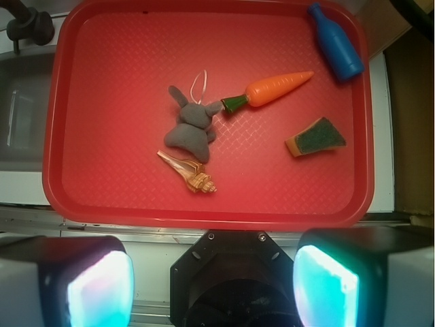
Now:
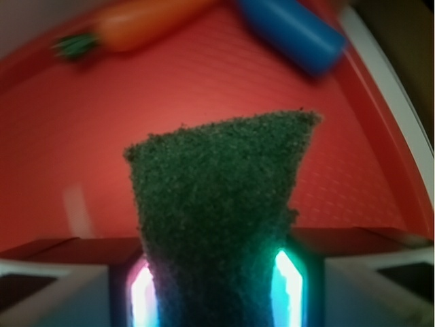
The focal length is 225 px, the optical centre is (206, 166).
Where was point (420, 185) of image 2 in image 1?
[373, 164]
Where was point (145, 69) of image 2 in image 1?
[251, 37]
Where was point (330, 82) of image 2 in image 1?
[347, 89]
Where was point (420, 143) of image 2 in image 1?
[387, 149]
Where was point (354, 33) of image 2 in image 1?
[376, 70]
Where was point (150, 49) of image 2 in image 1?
[258, 27]
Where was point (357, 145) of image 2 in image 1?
[346, 129]
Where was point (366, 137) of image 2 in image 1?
[354, 127]
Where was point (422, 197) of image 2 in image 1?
[371, 171]
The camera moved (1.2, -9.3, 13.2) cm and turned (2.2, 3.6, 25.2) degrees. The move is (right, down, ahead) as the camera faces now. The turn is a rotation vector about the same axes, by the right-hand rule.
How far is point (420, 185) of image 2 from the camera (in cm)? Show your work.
Match in image 1: (373, 164)
Lens distortion: too large to triangulate
Depth ≈ 15.7 cm
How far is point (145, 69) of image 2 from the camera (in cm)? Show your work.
Match in image 1: (251, 37)
Lens distortion: small
With the camera's turn undone = (251, 37) rotated by (-2.2, -3.6, -25.2) degrees = (180, 45)
Shift in x = 180 - 145 = 35 px
Pixels from centre = 180 - 206 = -26 px
Depth = (focal length · move right - pixels from centre · move ahead) / shift = (225 · 1.2 - (-26) · 13.2) / 35 = (270 - (-343.2)) / 35 = 613.2 / 35 = 17.5 cm
